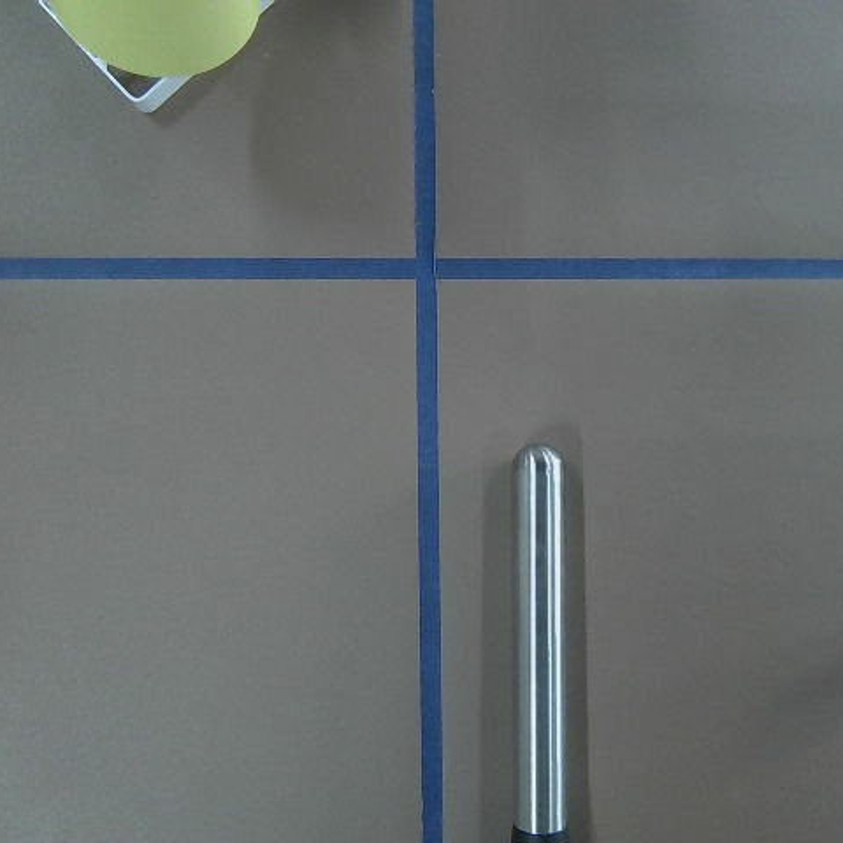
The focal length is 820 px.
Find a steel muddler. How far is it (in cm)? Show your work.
Location: (540, 641)
Endpoints: (517, 644), (562, 644)
Size in pixels = 562 - 517 = 45 px
Physical size ~ 2.1 cm
Distance from the camera = focal length * physical size / size in pixels = 820 * 2.1 / 45 = 38.3 cm
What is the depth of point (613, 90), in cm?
39.2
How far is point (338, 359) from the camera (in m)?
0.383
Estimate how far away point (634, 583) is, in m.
0.391
